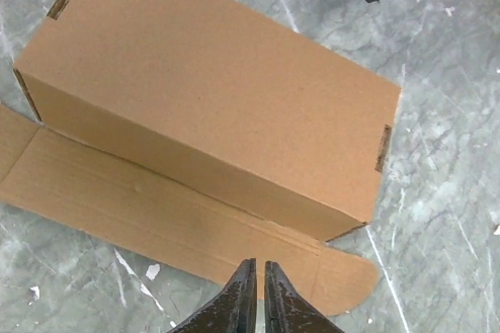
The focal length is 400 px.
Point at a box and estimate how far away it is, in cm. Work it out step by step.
Location: (149, 69)
Edges: (44, 21), (380, 163)
Span in pixels = sqrt((380 - 44)^2 + (163 - 21)^2) = 365 px
True span ≈ 17.8 cm
Depth = focal length * true span / span in pixels = 400 * 17.8 / 365 = 19.5 cm
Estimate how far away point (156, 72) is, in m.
0.189
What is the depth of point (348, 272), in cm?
24.5
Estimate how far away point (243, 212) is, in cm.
23.5
